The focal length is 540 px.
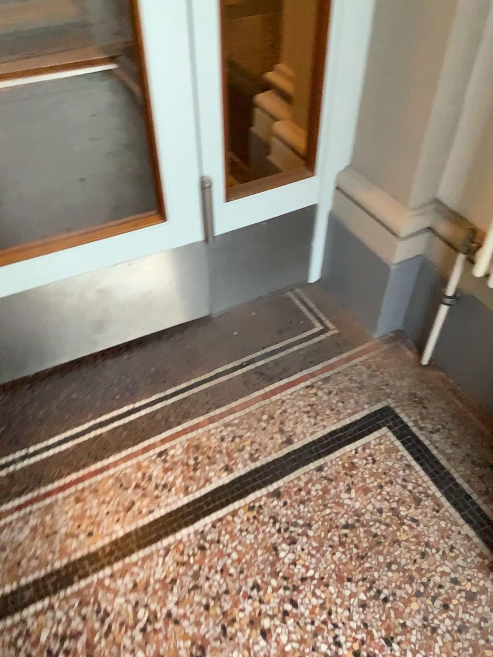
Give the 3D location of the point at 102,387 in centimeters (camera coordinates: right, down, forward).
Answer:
(-42, 19, 159)

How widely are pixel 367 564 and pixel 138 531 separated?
1.75ft

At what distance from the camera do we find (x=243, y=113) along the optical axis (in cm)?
215

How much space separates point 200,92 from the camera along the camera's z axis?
50.0 inches

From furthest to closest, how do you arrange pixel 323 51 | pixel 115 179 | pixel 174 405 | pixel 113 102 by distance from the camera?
pixel 113 102
pixel 115 179
pixel 174 405
pixel 323 51

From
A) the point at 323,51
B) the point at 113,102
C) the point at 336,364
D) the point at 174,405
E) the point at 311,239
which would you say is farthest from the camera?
the point at 113,102

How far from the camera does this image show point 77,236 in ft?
4.60

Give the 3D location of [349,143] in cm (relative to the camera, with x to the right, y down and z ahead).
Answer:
(30, -51, 156)

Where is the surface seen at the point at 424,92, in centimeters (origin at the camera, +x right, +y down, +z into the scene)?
(41, -53, 126)

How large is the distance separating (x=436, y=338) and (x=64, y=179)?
1695mm

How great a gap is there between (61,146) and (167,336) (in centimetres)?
139

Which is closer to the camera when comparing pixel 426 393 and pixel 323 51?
pixel 323 51

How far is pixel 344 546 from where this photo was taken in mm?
1264

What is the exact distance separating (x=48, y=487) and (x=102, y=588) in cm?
30

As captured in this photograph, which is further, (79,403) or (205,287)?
(205,287)

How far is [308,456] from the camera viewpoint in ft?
4.70

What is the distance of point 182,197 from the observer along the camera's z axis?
1436 mm

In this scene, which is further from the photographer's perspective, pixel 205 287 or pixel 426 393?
pixel 205 287

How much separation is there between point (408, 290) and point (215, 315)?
0.61 metres

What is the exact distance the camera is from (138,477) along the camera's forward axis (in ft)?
4.55

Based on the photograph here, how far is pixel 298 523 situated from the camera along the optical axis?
1.30 metres

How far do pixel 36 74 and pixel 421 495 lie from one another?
10.3ft

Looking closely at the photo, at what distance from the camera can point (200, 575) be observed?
1.22 metres
